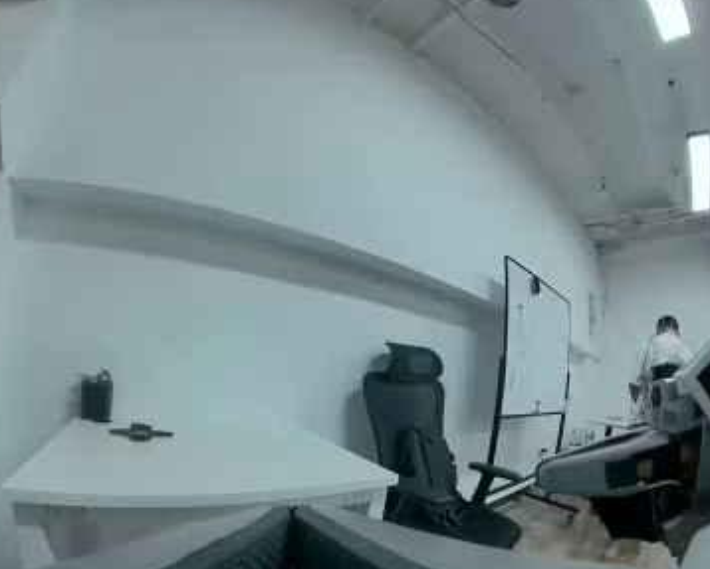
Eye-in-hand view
Question: As seen in the photo, which lies farther from the camera: the spot at pixel (427, 373) or the spot at pixel (203, 395)?
[1] the spot at pixel (427, 373) [2] the spot at pixel (203, 395)
Answer: [1] the spot at pixel (427, 373)

Question: I need the actual distance from the spot at pixel (391, 94) to the spot at pixel (199, 153), not the on-screen one.
[1] 1.36 m [2] 2.32 m
Answer: [1] 1.36 m

Question: Estimate how far from the lens the spot at pixel (350, 125) is.
[1] 1.59 m [2] 3.24 m
Answer: [1] 1.59 m

Question: Next: the spot at pixel (334, 207) or the spot at pixel (502, 504), which is closer to the camera?
[1] the spot at pixel (334, 207) [2] the spot at pixel (502, 504)
Answer: [1] the spot at pixel (334, 207)

Question: How far does the spot at pixel (199, 153) lie from the point of view of this shot?
[1] 1.07 m [2] 2.25 m [3] 3.26 m [4] 1.56 m
Answer: [1] 1.07 m

Question: Depth of the spot at pixel (391, 94) from the viewer?
[1] 1.90 m [2] 1.07 m [3] 0.60 m
Answer: [1] 1.90 m

